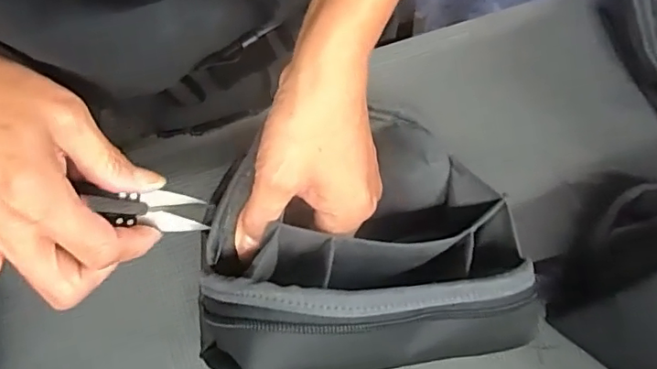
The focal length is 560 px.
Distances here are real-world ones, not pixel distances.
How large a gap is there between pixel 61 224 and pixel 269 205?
0.090 metres

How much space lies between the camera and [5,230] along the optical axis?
0.210 m

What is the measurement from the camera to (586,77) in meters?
0.445

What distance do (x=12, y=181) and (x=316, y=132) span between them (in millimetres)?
125

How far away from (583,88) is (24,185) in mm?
397

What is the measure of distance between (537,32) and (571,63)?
0.115ft

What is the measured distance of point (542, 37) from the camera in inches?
17.67

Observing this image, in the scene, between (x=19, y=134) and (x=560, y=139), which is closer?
(x=19, y=134)

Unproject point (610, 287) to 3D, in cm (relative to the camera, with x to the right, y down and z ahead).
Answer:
(14.6, 5.4, 31.0)

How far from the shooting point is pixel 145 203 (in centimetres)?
26.3

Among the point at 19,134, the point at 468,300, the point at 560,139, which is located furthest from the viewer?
the point at 560,139

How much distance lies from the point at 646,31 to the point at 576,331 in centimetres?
21.7

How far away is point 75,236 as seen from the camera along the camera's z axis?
21.6cm

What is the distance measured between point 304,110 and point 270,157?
0.085 feet

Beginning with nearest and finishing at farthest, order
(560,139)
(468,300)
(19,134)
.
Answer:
(19,134) → (468,300) → (560,139)

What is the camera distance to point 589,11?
0.449 metres

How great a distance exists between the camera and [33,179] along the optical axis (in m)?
0.205

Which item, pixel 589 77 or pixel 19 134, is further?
pixel 589 77

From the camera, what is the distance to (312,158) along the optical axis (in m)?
0.250

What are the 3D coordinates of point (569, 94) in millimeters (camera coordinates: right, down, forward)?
(182, -69, 444)

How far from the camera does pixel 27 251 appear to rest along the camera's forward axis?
217 millimetres

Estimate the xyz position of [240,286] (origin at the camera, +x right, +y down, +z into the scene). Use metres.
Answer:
(-0.039, 0.044, 0.242)

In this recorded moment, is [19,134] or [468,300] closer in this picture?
[19,134]
